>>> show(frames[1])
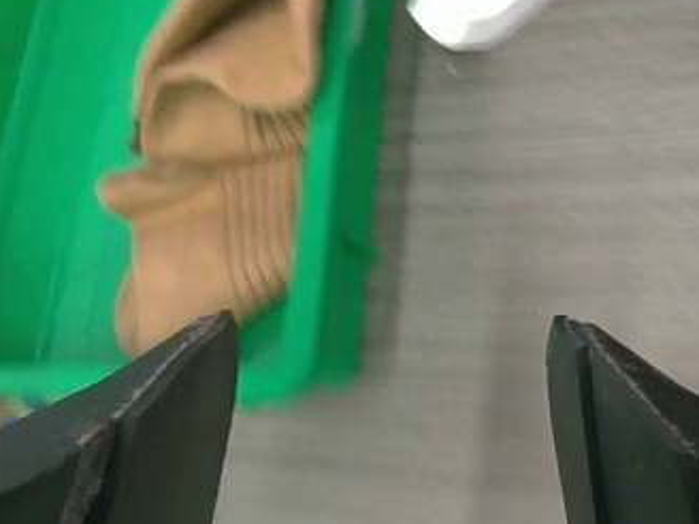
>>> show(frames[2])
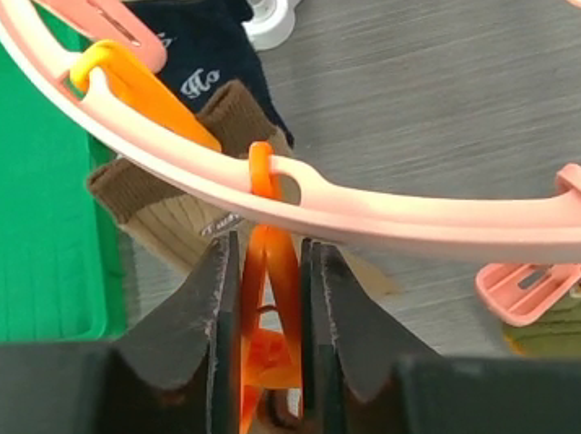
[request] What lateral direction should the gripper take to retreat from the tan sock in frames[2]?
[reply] right
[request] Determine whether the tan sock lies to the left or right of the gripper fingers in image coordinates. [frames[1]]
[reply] left
